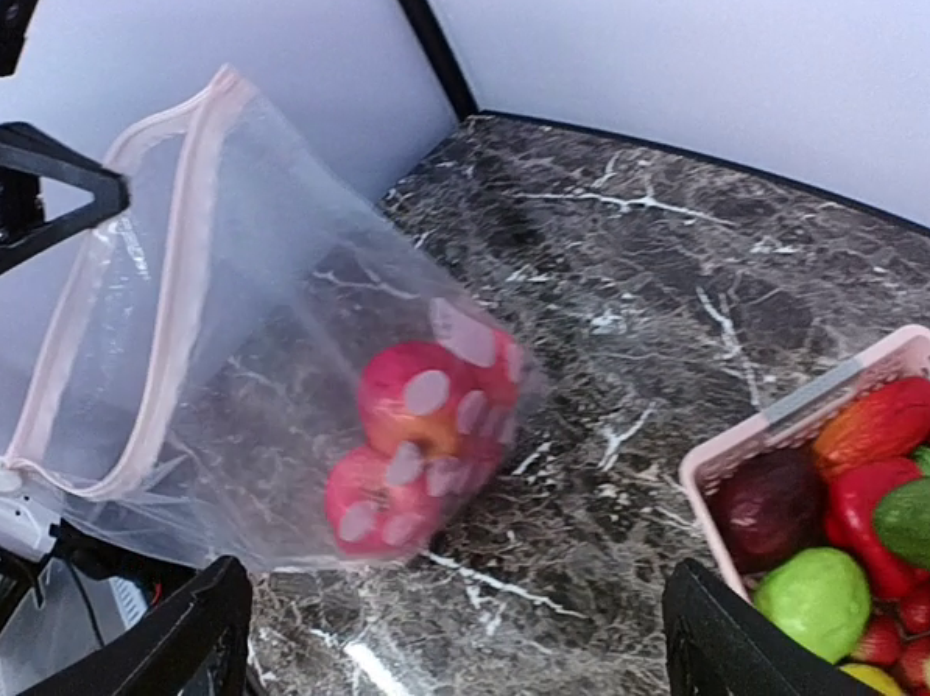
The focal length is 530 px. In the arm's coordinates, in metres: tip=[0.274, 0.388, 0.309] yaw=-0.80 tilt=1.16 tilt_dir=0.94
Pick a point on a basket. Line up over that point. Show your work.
Basket: pixel (912, 352)
Spot straight below the gripper: (617, 652)
Offset right in the picture ≈ 0.245 m
Offset up in the picture ≈ 0.136 m
Picture right, in the arm's axes = (cos(yaw), sin(yaw)) = (cos(-0.80), sin(-0.80)) = (0.697, -0.717)
Picture up, in the arm's axes = (-sin(yaw), cos(yaw)) = (0.717, 0.697)
Move = offset right * picture right + offset up * picture up = 0.245 * (0.697, -0.717) + 0.136 * (0.717, 0.697) = (0.268, -0.081) m
Goal = tip + move = (0.274, 0.388) + (0.268, -0.081) = (0.542, 0.307) m
Length of the move = sqrt(0.268^2 + (-0.081)^2) = 0.280 m
Lined up to begin with (within 0.02 m)? 0.280 >= 0.02, so no
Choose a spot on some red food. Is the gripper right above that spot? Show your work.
Red food: pixel (880, 427)
Spot straight below the gripper: (617, 652)
Offset right in the picture ≈ 0.202 m
Offset up in the picture ≈ 0.096 m
Picture right, in the arm's axes = (cos(yaw), sin(yaw)) = (cos(-0.80), sin(-0.80)) = (0.697, -0.717)
Picture up, in the arm's axes = (-sin(yaw), cos(yaw)) = (0.717, 0.697)
Move = offset right * picture right + offset up * picture up = 0.202 * (0.697, -0.717) + 0.096 * (0.717, 0.697) = (0.210, -0.078) m
Goal = tip + move = (0.274, 0.388) + (0.210, -0.078) = (0.484, 0.310) m
Length of the move = sqrt(0.210^2 + (-0.078)^2) = 0.224 m
Lined up (within 0.02 m)? 0.224 >= 0.02, so no
